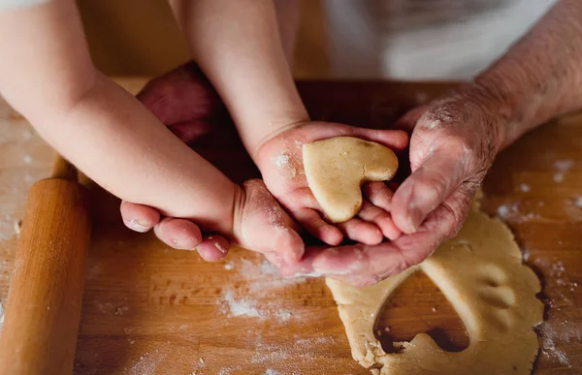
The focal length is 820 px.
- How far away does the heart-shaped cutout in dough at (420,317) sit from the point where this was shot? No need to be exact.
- Around 57 centimeters.
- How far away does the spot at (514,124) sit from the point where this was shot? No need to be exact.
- Around 65 centimeters.
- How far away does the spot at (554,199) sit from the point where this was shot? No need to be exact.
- Around 64 centimeters.
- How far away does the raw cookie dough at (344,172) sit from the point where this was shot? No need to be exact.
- Around 55 centimeters.
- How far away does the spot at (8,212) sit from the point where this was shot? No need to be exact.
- Around 62 centimeters.
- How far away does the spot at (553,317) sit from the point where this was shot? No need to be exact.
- Around 57 centimeters.
